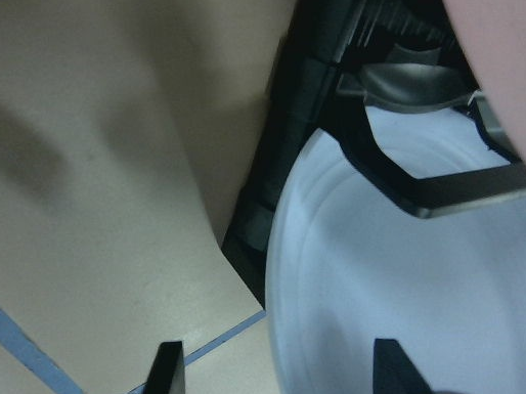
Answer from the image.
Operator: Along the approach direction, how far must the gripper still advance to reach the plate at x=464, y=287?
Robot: 6.8 centimetres
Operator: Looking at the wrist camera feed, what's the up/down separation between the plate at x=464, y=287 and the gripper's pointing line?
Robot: up: 0.6 centimetres
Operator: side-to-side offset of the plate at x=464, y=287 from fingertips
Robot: right: 9.4 centimetres
